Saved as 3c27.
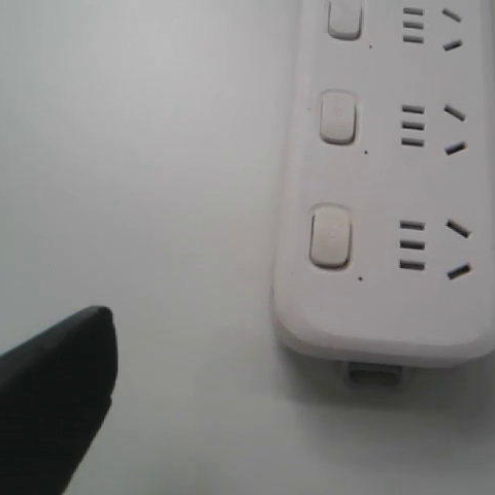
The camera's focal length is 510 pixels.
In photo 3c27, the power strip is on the right.
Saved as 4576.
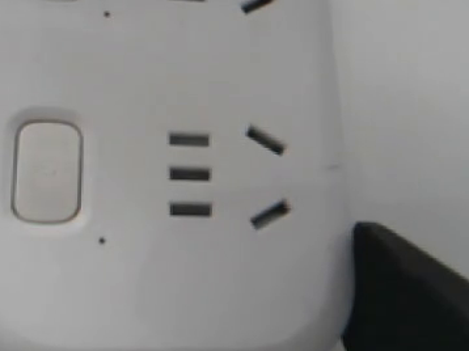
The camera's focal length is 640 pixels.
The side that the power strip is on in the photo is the left.
